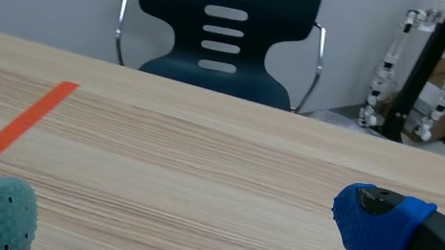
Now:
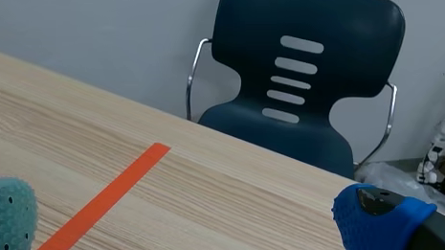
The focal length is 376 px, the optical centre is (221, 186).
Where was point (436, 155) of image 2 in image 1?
[375, 99]
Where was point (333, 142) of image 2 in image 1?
[270, 88]
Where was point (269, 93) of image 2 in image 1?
[203, 44]
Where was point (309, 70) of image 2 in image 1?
[240, 16]
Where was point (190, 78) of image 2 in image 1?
[119, 31]
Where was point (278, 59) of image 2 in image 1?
[207, 7]
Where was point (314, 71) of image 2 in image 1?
[245, 17]
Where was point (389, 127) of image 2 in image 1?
[319, 68]
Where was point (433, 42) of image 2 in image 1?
out of view
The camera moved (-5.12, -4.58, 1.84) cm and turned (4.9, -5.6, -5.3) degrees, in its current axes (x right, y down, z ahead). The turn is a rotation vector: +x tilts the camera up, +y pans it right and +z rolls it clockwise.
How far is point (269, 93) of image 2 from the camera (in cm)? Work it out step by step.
In image 1: (203, 44)
Lens distortion: small
Without the rotation = (203, 44) rotated by (-4.9, 5.6, 5.3) degrees = (251, 80)
Disparity in x = 251 − 269 = -18 px
Pixels from centre = 251 − 221 = 30 px
Depth = (focal length × move right − pixels from centre × move ahead) ÷ disparity = (376 × (-5.12) − 30 × 1.84) ÷ (-18) = (-1925.12 − 55.2) ÷ (-18) = -1980.32 ÷ (-18) = 110.0 cm
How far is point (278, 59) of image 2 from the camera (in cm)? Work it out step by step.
In image 1: (207, 7)
Lens distortion: small
Without the rotation = (207, 7) rotated by (-4.9, 5.6, 5.3) degrees = (258, 46)
Disparity in x = 258 − 278 = -20 px
Pixels from centre = 258 − 221 = 37 px
Depth = (focal length × move right − pixels from centre × move ahead) ÷ disparity = (376 × (-5.12) − 37 × 1.84) ÷ (-20) = (-1925.12 − 68.08) ÷ (-20) = -1993.2 ÷ (-20) = 99.7 cm
